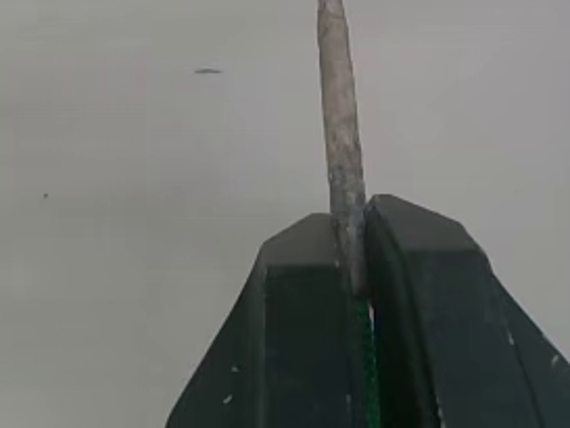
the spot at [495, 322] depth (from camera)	0.07 metres
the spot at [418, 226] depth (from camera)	0.09 metres
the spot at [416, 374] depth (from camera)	0.07 metres
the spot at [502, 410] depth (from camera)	0.07 metres
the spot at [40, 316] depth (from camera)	0.15 metres
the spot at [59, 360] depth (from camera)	0.15 metres
